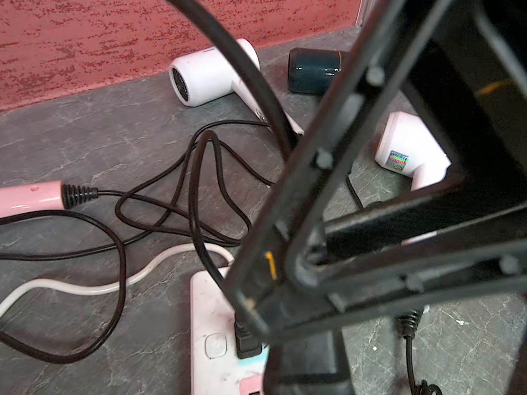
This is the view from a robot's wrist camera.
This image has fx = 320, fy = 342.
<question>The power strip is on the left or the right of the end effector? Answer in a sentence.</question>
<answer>To center on the power strip, the arm must translate left.</answer>
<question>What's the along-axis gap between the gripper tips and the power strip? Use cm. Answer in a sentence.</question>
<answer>Projected onto the approach axis, the distance from the fingertips to the power strip comes to 7.7 cm.</answer>
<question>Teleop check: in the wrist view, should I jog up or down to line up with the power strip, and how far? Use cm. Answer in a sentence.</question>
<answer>Seen from the wrist camera, the power strip sits off the gripper axis vertically, at 13.9 cm down.</answer>
